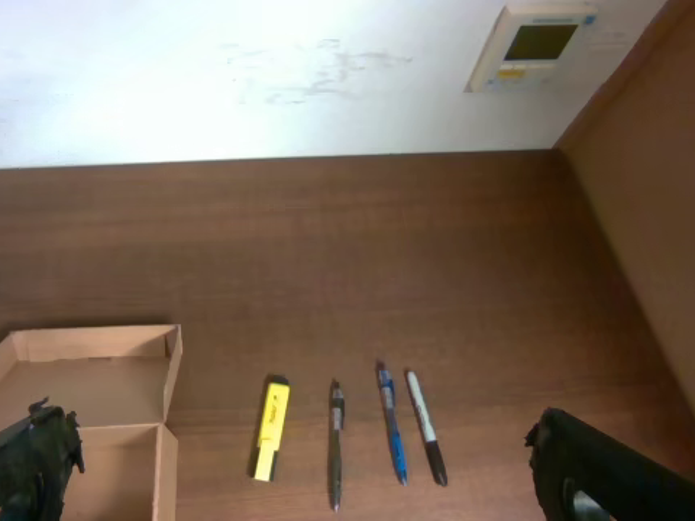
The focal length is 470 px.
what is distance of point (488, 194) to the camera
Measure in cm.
79.5 centimetres
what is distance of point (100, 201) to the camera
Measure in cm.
66.9 centimetres
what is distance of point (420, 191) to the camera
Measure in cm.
77.5 centimetres
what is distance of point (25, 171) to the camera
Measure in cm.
67.3 centimetres
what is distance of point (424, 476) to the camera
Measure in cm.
55.4 centimetres
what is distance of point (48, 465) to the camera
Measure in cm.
8.0 centimetres
